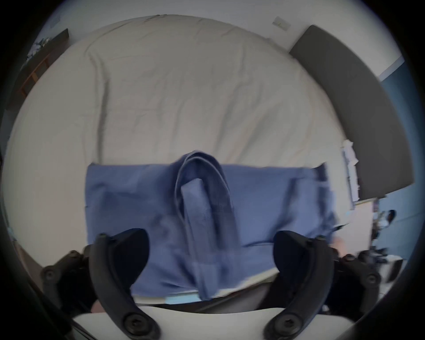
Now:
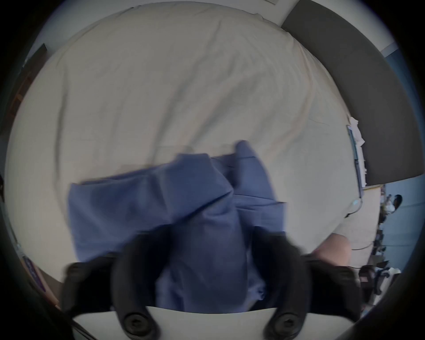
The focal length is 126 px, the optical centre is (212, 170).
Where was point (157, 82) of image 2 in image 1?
[208, 99]
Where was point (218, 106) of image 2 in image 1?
[255, 127]
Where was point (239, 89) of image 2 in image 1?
[267, 115]
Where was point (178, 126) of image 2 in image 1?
[230, 139]
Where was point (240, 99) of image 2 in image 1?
[268, 124]
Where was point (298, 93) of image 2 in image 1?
[305, 120]
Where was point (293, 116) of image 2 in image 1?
[301, 139]
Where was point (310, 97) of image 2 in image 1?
[314, 123]
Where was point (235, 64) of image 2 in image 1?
[262, 93]
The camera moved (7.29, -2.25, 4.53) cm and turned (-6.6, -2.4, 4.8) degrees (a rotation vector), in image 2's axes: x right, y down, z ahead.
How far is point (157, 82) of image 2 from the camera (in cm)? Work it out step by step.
Match in image 1: (208, 99)
Lens distortion: too large to triangulate
Estimated depth ≈ 14.8 cm
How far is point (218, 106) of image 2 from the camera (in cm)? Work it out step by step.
Match in image 1: (255, 127)
Lens distortion: too large to triangulate
Estimated depth ≈ 16.2 cm
